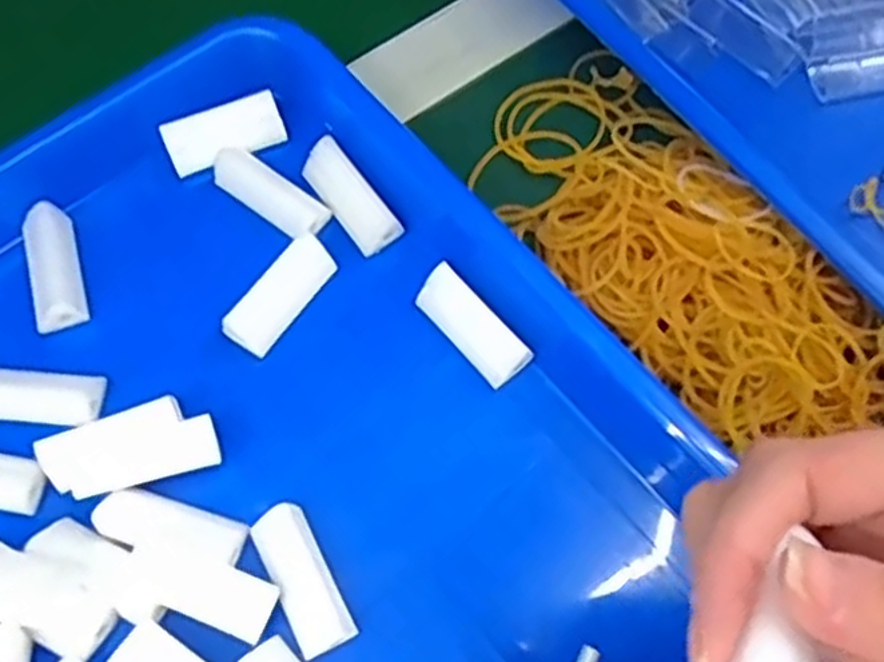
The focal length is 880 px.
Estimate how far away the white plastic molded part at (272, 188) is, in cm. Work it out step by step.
Edge pixels: (216, 156), (320, 230)
Physical size ≈ 4.9 cm
Size in pixels = √((320 − 216)² + (230 − 156)²) = 128 px
Depth = focal length × physical size / size in pixels = 880 × 4.9 / 128 = 33.7 cm
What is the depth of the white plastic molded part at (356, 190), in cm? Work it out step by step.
Edge pixels: (313, 146), (389, 245)
Physical size ≈ 4.7 cm
Size in pixels = √((389 − 313)² + (245 − 146)²) = 125 px
Depth = focal length × physical size / size in pixels = 880 × 4.7 / 125 = 33.1 cm
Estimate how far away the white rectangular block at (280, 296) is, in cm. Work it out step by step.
Edge pixels: (323, 245), (237, 344)
Physical size ≈ 4.8 cm
Size in pixels = √((323 − 237)² + (344 − 245)²) = 131 px
Depth = focal length × physical size / size in pixels = 880 × 4.8 / 131 = 32.2 cm
